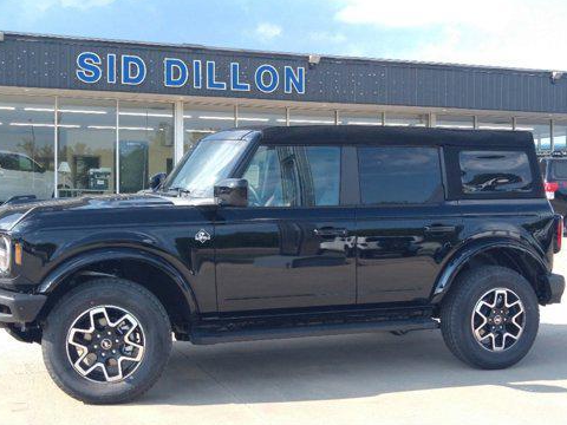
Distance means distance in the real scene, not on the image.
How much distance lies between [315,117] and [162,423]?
17.7 metres

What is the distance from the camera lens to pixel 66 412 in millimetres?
4824

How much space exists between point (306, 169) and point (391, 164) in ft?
2.36

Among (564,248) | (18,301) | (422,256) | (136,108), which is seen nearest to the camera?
(18,301)

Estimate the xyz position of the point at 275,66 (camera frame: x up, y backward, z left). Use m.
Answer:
(3.71, -19.26, 0.19)

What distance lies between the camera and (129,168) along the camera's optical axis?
19550 millimetres

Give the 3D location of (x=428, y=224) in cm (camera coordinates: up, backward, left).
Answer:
(-9, -583, -111)

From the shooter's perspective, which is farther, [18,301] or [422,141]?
[422,141]

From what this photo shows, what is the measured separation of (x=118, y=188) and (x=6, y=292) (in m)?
14.8

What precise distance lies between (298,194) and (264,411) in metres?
1.58

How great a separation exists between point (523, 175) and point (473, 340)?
1469mm

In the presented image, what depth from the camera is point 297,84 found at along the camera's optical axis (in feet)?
64.1

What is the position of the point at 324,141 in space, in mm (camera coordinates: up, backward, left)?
(544, -5771, -310)

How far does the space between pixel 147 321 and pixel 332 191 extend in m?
1.69

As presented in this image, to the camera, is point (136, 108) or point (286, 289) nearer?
point (286, 289)

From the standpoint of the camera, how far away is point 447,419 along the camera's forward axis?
15.6 feet

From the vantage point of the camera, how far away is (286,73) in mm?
19388

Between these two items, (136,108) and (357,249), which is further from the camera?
(136,108)

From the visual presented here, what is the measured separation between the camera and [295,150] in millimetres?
5683

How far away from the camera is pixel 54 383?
5.16 m

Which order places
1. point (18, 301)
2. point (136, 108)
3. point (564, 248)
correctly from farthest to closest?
point (136, 108) → point (564, 248) → point (18, 301)

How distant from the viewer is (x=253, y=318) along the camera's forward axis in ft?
17.7

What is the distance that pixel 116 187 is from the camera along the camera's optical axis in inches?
765
